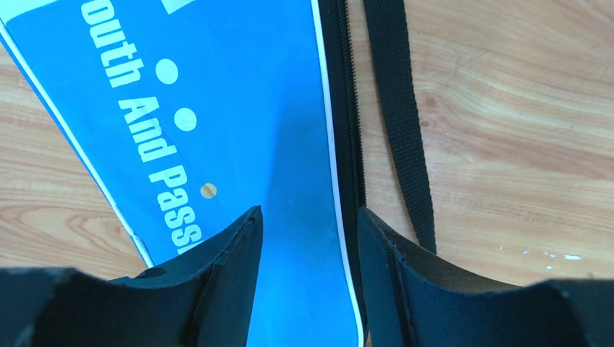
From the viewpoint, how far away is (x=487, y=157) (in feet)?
0.547

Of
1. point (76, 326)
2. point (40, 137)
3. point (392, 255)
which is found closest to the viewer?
point (76, 326)

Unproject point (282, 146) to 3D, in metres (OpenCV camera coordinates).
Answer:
(-0.016, -0.016, 0.161)

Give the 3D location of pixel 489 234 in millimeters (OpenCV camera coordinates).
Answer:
(101, 33, 178)

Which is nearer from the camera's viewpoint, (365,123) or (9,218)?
(365,123)

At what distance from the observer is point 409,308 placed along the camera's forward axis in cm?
7.1

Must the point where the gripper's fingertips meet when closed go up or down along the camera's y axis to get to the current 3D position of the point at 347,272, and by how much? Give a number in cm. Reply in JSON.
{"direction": "down", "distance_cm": 3.8}

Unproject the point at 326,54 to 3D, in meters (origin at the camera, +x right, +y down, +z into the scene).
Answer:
(0.006, -0.058, 0.148)

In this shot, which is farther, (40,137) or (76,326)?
(40,137)

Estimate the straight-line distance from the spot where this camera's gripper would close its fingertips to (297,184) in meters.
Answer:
0.023

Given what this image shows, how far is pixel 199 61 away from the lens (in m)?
0.147

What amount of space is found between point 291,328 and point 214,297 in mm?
127

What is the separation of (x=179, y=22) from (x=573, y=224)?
23.2cm

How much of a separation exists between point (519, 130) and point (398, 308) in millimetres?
134

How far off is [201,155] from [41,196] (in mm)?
110

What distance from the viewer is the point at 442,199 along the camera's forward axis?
0.174 meters

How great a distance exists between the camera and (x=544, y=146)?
6.45 inches

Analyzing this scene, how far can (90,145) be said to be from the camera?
0.161 m

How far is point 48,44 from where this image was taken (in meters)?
0.148

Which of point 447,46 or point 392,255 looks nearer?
point 392,255

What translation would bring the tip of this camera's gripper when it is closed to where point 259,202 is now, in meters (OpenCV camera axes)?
(-0.028, -0.003, 0.022)

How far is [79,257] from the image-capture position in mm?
195

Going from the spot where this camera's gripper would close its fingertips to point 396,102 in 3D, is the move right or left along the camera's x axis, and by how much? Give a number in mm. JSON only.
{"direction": "right", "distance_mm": 44}

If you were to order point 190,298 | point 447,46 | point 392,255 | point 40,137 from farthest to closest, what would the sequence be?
point 40,137 > point 447,46 > point 392,255 > point 190,298

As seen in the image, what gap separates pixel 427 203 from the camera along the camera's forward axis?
0.174m

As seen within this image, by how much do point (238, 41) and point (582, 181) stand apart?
0.193m

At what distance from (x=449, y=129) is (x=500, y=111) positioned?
2.7cm
